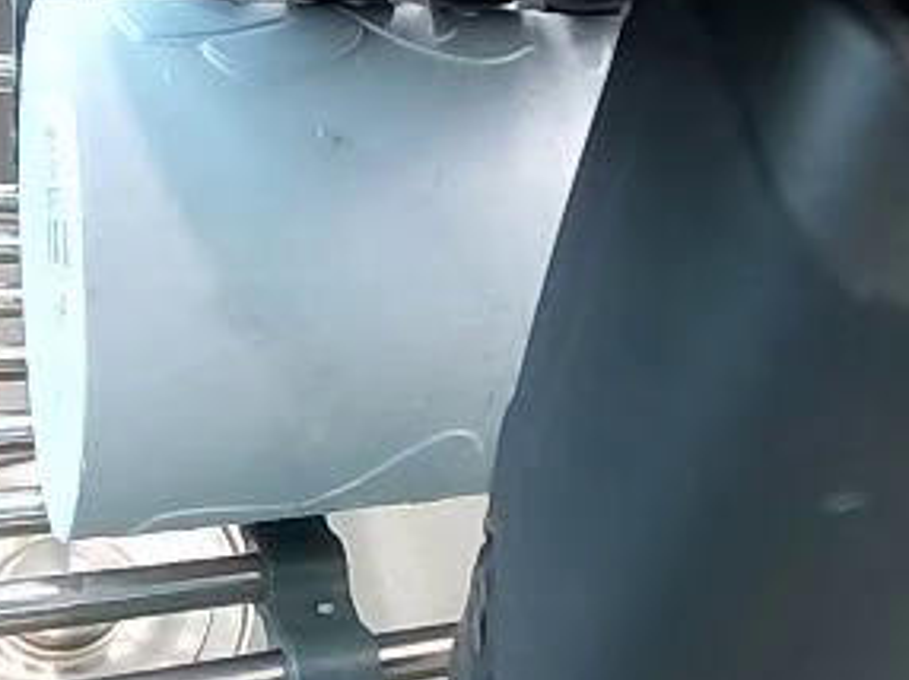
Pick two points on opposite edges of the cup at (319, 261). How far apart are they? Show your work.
Actual size ~ 5.3 cm
Edge pixels: (319, 7), (319, 513)
Apparent size = 513 - 7 = 506 px
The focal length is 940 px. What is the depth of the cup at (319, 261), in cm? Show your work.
Distance from the camera = focal length * actual size / apparent size = 940 * 5.3 / 506 = 9.8 cm
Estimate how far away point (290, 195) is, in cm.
9.1
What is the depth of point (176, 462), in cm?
9.4
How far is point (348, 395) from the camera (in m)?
0.09
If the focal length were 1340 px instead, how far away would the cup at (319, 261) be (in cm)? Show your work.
Distance from the camera = focal length * actual size / apparent size = 1340 * 5.3 / 506 = 14.0 cm
